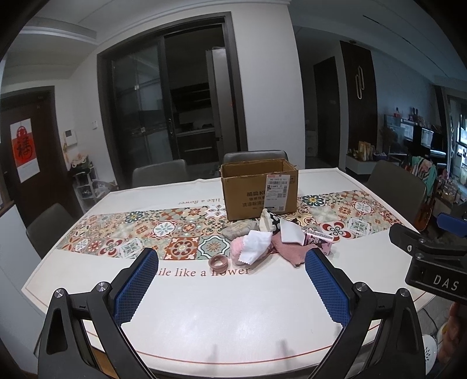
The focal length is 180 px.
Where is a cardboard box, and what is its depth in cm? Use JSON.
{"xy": [245, 190], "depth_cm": 53.0}
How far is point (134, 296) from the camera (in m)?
0.076
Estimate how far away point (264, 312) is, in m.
0.291
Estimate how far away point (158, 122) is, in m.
1.672
